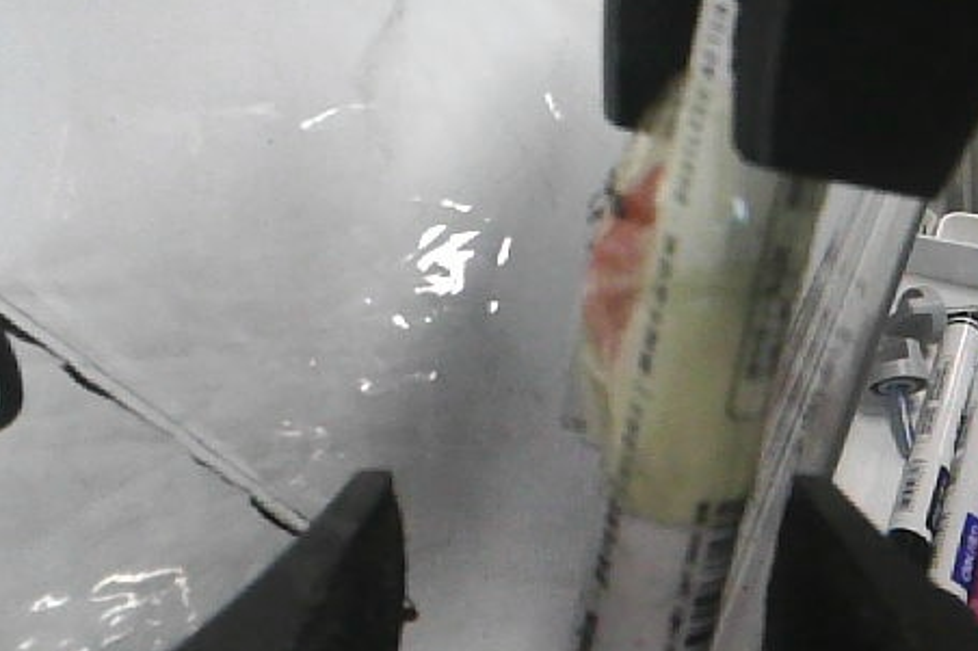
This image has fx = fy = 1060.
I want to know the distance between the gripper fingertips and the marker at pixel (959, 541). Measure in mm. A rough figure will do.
Approx. 302 millimeters
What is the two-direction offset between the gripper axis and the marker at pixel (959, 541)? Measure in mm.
135 millimeters to the right, then 159 millimeters down
